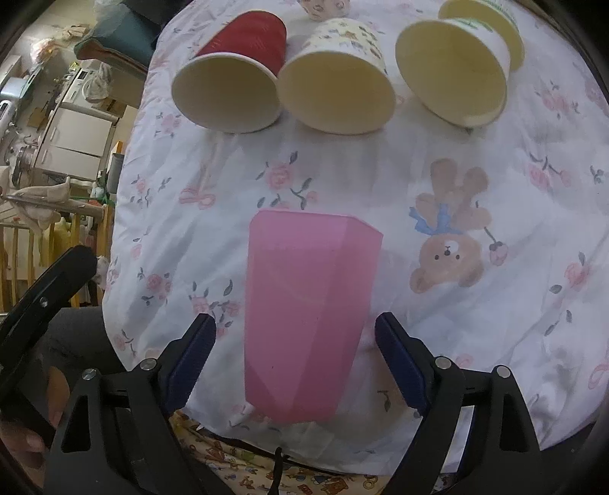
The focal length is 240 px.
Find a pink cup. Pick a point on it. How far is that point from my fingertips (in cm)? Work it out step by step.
Where the fingertips would meet: pixel (296, 318), depth ≈ 12.9 cm
Pink cup: pixel (311, 265), depth ≈ 9.1 cm
Ahead = object depth - fingertip depth = 9.1 - 12.9 = -3.8 cm
Right of the fingertips ≈ 0.6 cm
Down from the fingertips ≈ -3.2 cm
Straight-line distance = sqrt(ahead^2 + right^2 + down^2) = sqrt((-3.8)^2 + 0.6^2 + (-3.2)^2) = 5.0 cm
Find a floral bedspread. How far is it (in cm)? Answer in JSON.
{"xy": [491, 219], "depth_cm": 9.6}
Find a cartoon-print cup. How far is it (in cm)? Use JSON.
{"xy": [335, 86], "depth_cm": 10.3}
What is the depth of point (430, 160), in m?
0.115
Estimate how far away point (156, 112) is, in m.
0.245
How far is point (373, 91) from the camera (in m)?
0.099
